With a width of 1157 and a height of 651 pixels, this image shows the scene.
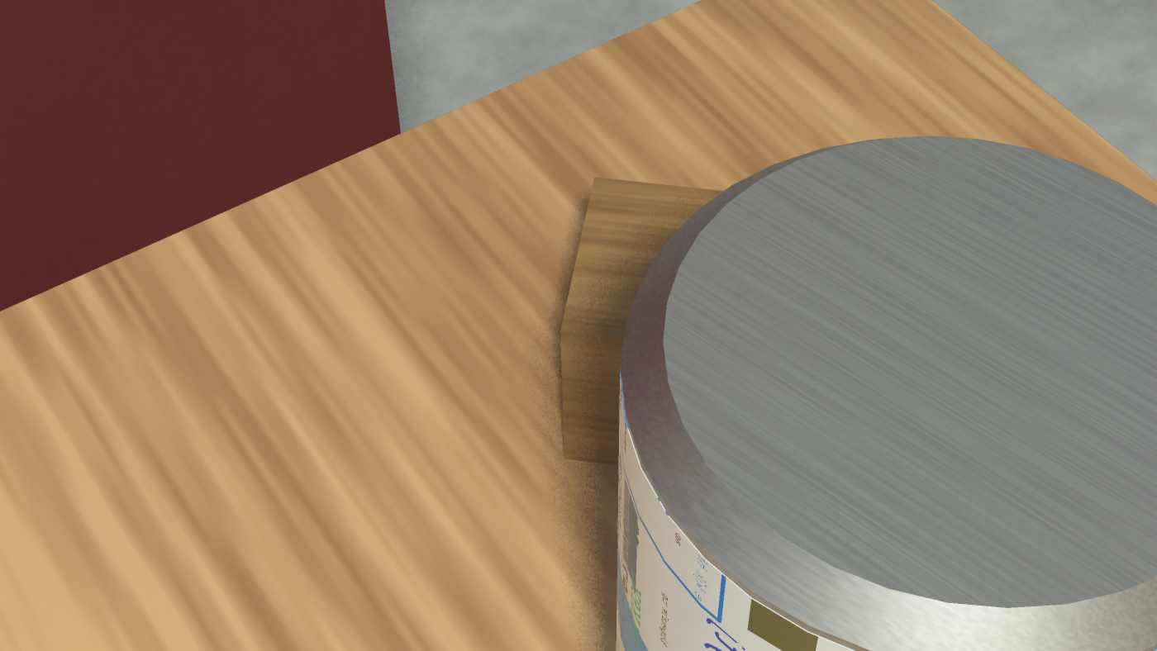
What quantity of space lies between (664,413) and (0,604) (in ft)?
0.556

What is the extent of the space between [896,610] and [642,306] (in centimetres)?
4.2

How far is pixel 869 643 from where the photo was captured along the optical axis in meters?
0.148

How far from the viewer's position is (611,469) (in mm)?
304

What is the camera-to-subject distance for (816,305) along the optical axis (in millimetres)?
168

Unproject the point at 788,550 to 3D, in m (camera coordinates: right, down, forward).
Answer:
(0.018, 0.020, 0.150)

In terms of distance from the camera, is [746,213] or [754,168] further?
[754,168]

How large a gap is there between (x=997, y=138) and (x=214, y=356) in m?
0.166

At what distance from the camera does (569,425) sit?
11.73 inches

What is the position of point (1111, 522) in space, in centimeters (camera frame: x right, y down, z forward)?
(4.7, 1.7, 15.1)

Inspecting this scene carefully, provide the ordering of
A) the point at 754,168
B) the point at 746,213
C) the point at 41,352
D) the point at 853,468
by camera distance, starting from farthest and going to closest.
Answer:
1. the point at 754,168
2. the point at 41,352
3. the point at 746,213
4. the point at 853,468

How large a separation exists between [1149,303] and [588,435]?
0.473 feet

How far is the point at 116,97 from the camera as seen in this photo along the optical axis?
0.685 meters

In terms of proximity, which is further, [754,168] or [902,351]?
[754,168]

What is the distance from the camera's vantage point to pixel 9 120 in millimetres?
663

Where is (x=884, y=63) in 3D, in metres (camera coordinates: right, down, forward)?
(0.067, -0.057, 0.373)

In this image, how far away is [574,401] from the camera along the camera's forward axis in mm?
293

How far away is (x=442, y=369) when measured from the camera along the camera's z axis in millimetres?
319

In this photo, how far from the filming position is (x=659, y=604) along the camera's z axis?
0.563 feet

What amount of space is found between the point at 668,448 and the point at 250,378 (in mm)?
174

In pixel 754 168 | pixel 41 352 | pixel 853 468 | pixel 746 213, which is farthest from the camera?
pixel 754 168

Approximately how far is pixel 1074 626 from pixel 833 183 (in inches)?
2.13

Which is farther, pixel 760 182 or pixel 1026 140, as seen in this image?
pixel 1026 140
